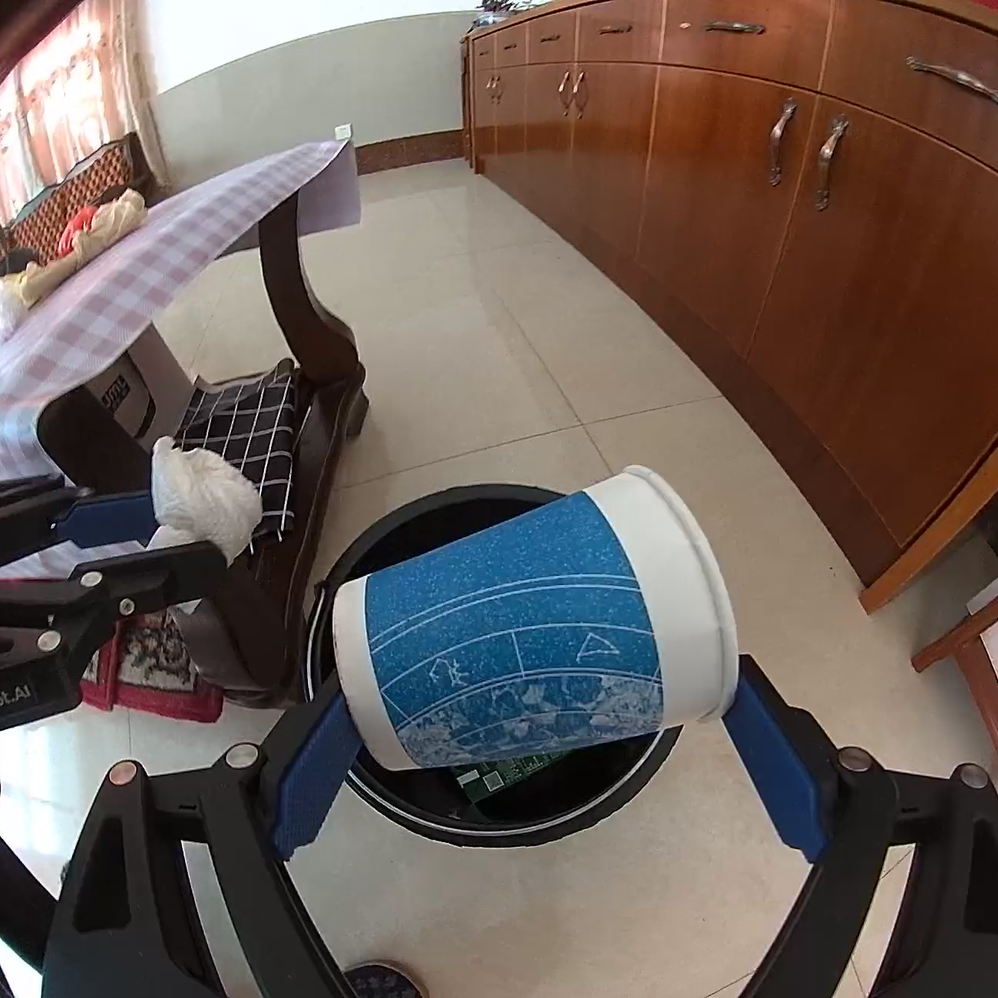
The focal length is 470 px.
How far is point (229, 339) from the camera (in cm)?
92.9
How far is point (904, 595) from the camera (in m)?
0.563
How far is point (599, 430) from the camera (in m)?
0.726
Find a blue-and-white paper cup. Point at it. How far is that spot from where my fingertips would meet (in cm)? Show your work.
Where the fingertips would meet: pixel (550, 659), depth: about 12.9 cm
Blue-and-white paper cup: pixel (534, 622), depth: about 9.4 cm
Forward = object depth - fingertip depth = 9.4 - 12.9 = -3.5 cm
Right of the fingertips: about -0.3 cm
Down from the fingertips: about -1.8 cm
Total distance = sqrt(forward^2 + right^2 + down^2) = sqrt((-3.5)^2 + (-0.3)^2 + (-1.8)^2) = 3.9 cm
